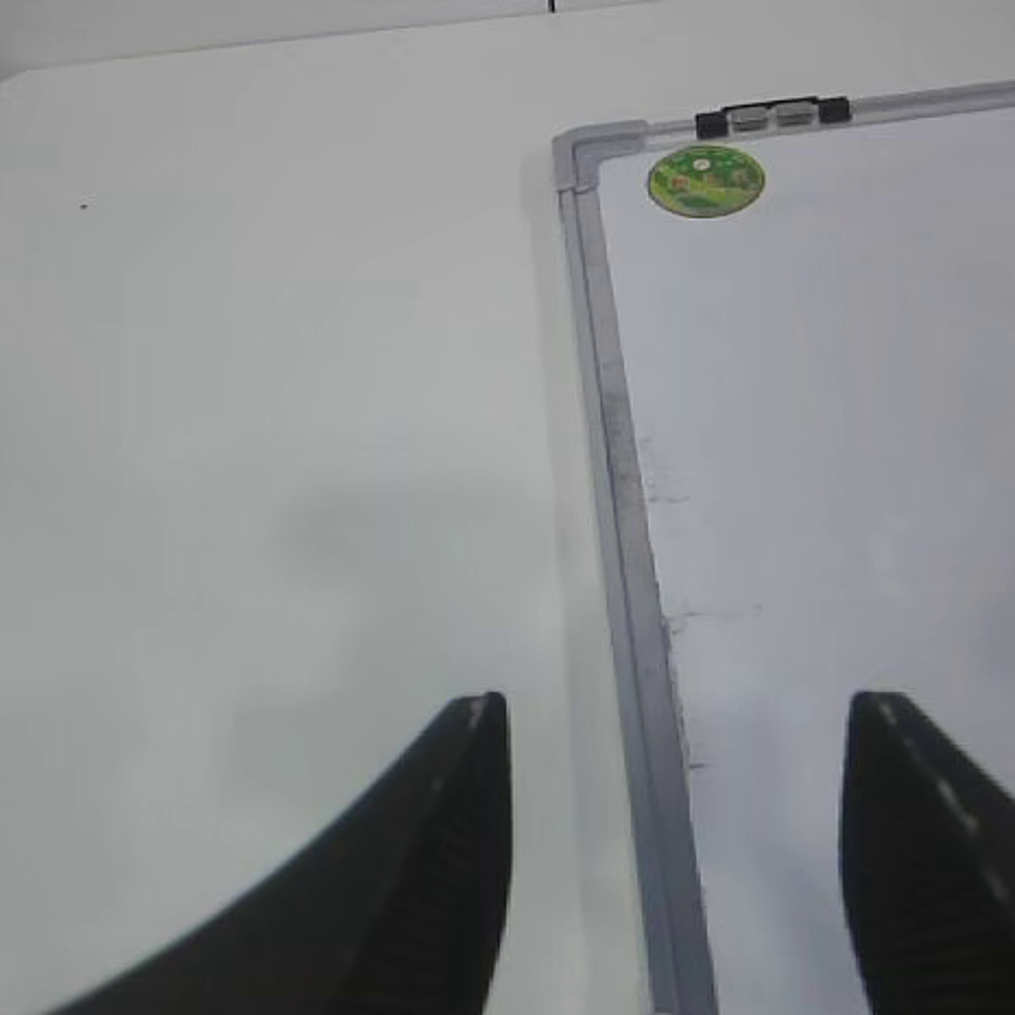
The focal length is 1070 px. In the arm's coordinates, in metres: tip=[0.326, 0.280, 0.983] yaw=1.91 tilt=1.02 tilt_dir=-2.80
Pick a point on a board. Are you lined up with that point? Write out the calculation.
Board: pixel (976, 420)
Where the gripper would land if lowered vertically: below the picture
Gap right in the picture ≈ 0.115 m
Gap up in the picture ≈ 0.219 m
Picture right, in the arm's axes = (cos(yaw), sin(yaw)) = (cos(1.91), sin(1.91)) = (-0.333, 0.943)
Picture up, in the arm's axes = (-sin(yaw), cos(yaw)) = (-0.943, -0.333)
Move = gap right * picture right + gap up * picture up = 0.115 * (-0.333, 0.943) + 0.219 * (-0.943, -0.333) = (-0.245, 0.036) m
New position = tip + move = (0.326, 0.280) + (-0.245, 0.036) = (0.081, 0.316) m
Length of the move = sqrt((-0.245)^2 + 0.036^2) = 0.248 m
Lined up (within 0.02 m)? 0.248 >= 0.02, so no
